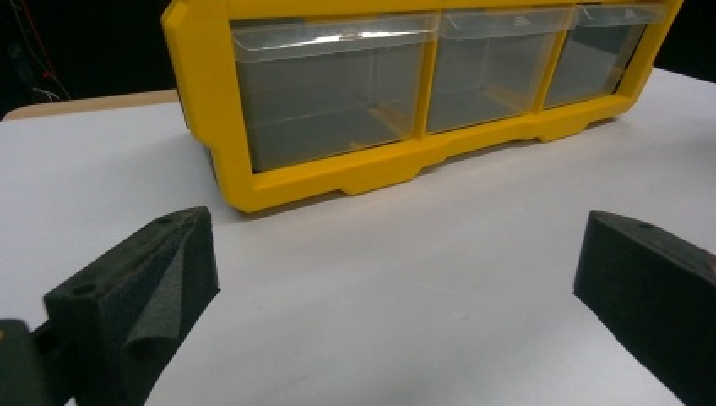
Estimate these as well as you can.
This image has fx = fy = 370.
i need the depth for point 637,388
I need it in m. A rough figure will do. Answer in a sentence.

The estimated depth of point 637,388 from the camera is 0.15 meters.

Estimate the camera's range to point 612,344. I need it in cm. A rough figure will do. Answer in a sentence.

Point 612,344 lies at roughly 16 centimeters from the camera.

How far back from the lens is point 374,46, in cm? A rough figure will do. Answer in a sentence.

Point 374,46 appears at a camera distance of 20 centimeters.

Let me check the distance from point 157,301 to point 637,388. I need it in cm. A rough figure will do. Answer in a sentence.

The straight-line distance between point 157,301 and point 637,388 is 18 centimeters.

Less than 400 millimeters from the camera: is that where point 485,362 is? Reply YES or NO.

YES

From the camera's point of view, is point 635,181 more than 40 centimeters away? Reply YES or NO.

NO

